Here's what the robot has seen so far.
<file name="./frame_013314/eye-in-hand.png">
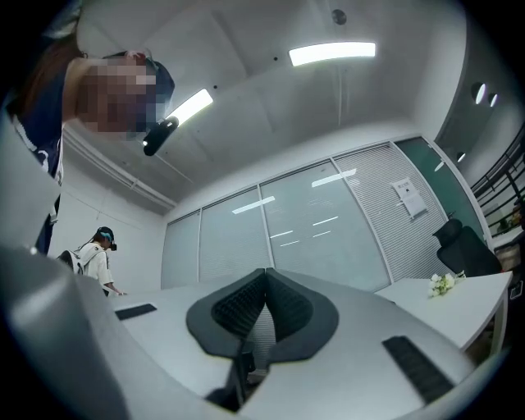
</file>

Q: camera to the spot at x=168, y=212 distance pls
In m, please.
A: It's about 2.42 metres away.
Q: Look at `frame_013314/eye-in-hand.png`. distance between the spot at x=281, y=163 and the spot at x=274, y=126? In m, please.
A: 1.00 metres or so.
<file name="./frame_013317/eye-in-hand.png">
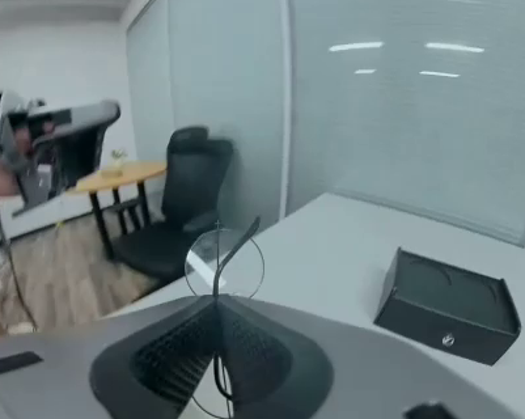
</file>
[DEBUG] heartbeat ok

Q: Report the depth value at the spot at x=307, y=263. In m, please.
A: Maybe 0.49 metres.
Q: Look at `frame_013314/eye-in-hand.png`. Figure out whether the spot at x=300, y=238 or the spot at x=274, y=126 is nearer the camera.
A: It's the spot at x=300, y=238.
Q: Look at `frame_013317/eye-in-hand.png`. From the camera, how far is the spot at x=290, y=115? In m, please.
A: I'd estimate 0.90 metres.
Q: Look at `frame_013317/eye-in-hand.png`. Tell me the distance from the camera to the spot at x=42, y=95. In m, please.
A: Estimated at 1.13 metres.
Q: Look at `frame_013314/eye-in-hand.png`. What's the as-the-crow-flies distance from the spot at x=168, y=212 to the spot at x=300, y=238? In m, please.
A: 2.81 metres or so.
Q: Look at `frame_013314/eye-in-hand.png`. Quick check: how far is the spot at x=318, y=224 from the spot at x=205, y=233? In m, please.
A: Around 1.53 metres.
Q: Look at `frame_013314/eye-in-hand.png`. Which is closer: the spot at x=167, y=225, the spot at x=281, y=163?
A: That's the spot at x=281, y=163.
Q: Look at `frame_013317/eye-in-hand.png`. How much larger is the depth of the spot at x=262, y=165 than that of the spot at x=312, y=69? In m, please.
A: 0.35 metres more distance.
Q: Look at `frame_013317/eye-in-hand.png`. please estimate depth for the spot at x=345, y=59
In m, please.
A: Around 0.68 metres.
